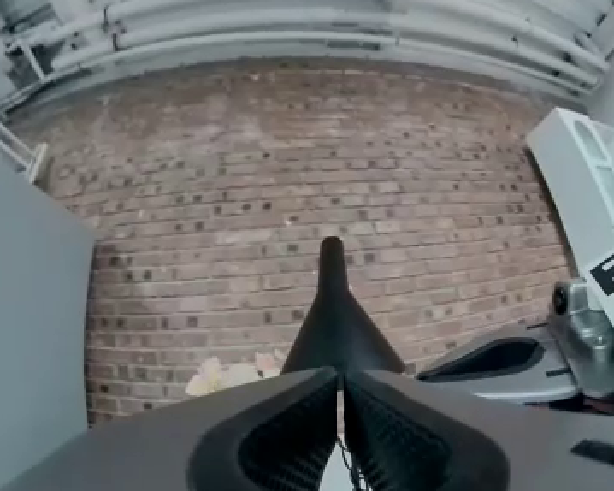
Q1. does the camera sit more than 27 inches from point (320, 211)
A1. yep

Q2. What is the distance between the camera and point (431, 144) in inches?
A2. 43.5

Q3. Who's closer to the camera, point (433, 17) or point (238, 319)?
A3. point (238, 319)

